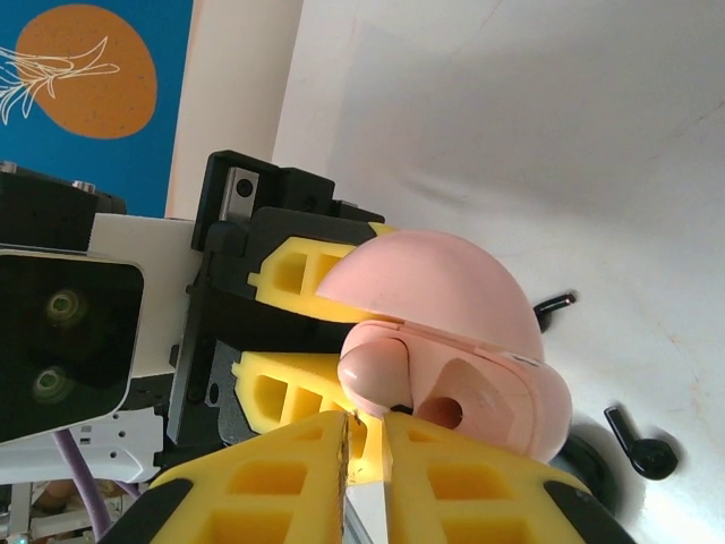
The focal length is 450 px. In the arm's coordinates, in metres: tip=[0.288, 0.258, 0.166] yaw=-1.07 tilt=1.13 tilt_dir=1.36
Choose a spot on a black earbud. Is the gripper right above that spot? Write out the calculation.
Black earbud: pixel (653, 458)
Going straight down, the gripper lands at: (698, 395)
Offset right in the image: about -0.015 m
Offset up in the image: about -0.026 m
Image right, in the arm's axes = (cos(yaw), sin(yaw)) = (cos(-1.07), sin(-1.07)) = (0.480, -0.877)
Image up, in the arm's axes = (-sin(yaw), cos(yaw)) = (0.877, 0.480)
Move = offset right * image right + offset up * image up = -0.015 * (0.480, -0.877) + (-0.026) * (0.877, 0.480) = (-0.030, 0.001) m
Target = tip + move = (0.288, 0.258) + (-0.030, 0.001) = (0.258, 0.259) m
Length of the move = sqrt((-0.030)^2 + 0.001^2) = 0.030 m
Lined up (within 0.02 m)? 0.030 >= 0.02, so no
